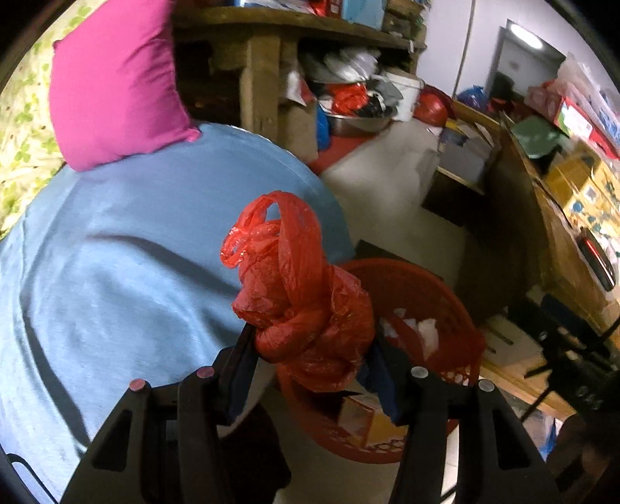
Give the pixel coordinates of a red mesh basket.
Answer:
(461, 310)

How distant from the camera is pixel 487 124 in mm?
1202

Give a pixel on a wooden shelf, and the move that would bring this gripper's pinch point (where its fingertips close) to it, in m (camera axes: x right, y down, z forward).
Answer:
(264, 78), offset (-0.109, -0.487, 0.301)

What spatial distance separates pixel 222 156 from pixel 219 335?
0.818 ft

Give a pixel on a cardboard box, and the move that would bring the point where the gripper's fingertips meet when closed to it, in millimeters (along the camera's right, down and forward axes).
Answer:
[359, 417], offset (49, 115, 68)

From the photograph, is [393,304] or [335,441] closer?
[335,441]

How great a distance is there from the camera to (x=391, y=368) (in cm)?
8.0

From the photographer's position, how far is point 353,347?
0.309 ft

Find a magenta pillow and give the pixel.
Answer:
(116, 85)

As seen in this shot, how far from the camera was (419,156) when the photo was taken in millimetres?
1126

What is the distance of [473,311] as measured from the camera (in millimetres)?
408

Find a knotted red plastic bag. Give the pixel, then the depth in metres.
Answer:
(300, 306), 0.094 metres

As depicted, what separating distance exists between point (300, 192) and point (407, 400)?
268mm

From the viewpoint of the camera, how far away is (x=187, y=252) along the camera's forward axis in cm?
21.1

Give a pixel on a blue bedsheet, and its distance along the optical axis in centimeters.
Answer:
(116, 271), 18.4 centimeters

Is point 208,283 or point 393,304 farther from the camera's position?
point 393,304

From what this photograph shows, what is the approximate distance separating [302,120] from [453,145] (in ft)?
2.232

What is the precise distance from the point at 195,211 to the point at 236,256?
0.547 feet

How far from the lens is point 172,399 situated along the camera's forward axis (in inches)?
2.49

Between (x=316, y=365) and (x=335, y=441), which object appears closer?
(x=316, y=365)

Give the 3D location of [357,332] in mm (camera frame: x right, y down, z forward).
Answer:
(20, 27, 94)

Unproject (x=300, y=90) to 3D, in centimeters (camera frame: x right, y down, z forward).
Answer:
(-2.9, -56.3, 60.9)

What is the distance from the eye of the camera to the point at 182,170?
276 millimetres
